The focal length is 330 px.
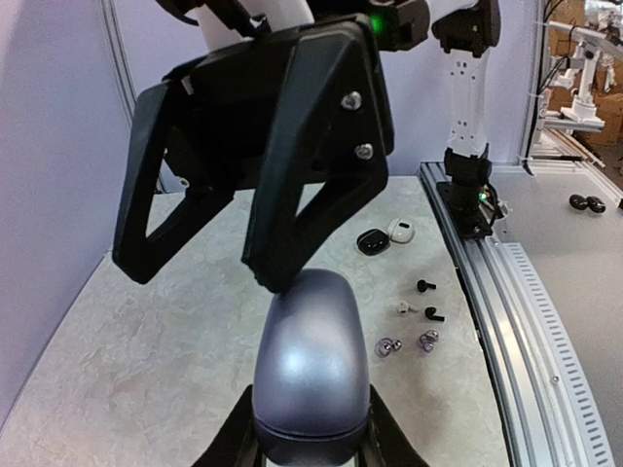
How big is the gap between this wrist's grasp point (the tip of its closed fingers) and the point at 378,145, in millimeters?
92

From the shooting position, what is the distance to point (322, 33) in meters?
0.10

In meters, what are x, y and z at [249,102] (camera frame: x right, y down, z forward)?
(-0.025, -0.052, 0.129)

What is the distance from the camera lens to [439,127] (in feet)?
2.48

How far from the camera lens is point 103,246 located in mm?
662

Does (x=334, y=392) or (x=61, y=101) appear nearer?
(x=334, y=392)

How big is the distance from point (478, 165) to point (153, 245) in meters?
0.55

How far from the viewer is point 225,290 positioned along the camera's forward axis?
0.53m

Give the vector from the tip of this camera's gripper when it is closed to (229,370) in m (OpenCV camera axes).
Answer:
(-0.106, 0.135, 0.313)

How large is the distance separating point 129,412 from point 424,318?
1.406 feet

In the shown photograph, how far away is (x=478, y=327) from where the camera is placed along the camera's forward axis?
41.7cm

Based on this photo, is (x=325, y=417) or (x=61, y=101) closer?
(x=325, y=417)

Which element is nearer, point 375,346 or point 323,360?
point 323,360

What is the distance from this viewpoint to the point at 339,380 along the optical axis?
0.208 ft

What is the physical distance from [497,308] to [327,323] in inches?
17.95

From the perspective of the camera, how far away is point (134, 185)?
4.08 inches

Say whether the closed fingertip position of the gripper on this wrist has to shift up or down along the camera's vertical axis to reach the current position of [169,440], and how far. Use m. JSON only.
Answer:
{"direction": "down", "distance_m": 0.204}

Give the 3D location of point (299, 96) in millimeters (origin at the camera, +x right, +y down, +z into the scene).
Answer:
(-3, -37, 89)

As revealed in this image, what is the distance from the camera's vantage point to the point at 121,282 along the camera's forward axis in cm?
56.7

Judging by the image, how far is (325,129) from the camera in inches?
3.62

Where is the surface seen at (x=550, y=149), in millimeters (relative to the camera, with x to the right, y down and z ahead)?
(761, -252, 835)

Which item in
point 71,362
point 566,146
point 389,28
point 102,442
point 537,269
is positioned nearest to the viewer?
point 389,28

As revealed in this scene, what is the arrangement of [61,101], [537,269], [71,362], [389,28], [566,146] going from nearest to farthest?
1. [389,28]
2. [71,362]
3. [537,269]
4. [61,101]
5. [566,146]

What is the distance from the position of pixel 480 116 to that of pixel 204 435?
0.60 metres

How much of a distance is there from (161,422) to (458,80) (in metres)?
0.63

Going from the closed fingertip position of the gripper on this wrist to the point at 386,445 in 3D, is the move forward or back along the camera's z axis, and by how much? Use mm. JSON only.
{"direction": "back", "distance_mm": 30}

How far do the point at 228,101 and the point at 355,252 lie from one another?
0.47m
